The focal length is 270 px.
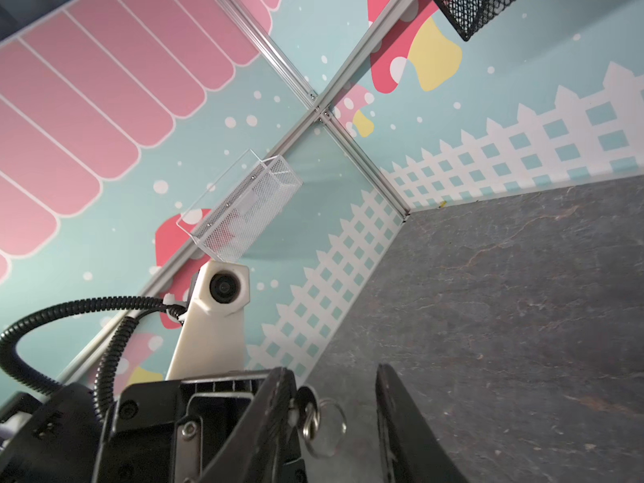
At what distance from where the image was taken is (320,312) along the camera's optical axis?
809mm

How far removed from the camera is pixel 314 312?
0.801 m

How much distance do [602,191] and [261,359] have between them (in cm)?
78.5

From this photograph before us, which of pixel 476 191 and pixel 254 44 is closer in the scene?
pixel 476 191

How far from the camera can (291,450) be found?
0.557ft

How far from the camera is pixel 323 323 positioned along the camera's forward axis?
810 mm

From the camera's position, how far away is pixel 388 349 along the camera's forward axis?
55.0cm

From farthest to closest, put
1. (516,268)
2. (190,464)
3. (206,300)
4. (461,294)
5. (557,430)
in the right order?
(461,294) > (516,268) > (557,430) > (206,300) > (190,464)

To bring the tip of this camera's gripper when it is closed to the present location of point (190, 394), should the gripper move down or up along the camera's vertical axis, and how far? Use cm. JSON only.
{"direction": "down", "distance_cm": 2.7}

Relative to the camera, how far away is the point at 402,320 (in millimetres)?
570

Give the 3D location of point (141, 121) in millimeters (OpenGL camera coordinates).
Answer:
(-422, 264, -645)

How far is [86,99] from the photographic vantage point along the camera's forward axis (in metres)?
0.607

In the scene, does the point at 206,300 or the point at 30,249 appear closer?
the point at 206,300

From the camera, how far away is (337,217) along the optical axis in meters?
0.835

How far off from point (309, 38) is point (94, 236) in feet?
2.140

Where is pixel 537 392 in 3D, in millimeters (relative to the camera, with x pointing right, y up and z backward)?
(259, -169, -320)

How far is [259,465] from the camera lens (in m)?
0.064

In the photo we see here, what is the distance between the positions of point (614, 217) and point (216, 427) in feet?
1.782

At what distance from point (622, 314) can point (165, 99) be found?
2.981 ft

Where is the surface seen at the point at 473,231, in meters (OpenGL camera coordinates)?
(0.331, 0.022, -0.574)

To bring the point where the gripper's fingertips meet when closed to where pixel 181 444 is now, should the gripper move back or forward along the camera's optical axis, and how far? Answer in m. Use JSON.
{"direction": "forward", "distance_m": 0.038}

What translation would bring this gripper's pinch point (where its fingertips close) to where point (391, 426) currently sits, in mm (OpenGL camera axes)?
(15, 1, 24)

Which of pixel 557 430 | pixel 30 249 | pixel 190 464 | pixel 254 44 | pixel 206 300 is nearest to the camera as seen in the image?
pixel 190 464

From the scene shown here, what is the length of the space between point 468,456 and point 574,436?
0.117m

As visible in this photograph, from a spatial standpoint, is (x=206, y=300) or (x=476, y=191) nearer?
(x=206, y=300)

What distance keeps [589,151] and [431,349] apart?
1.382ft

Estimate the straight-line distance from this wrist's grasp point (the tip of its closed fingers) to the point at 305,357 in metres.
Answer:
0.741
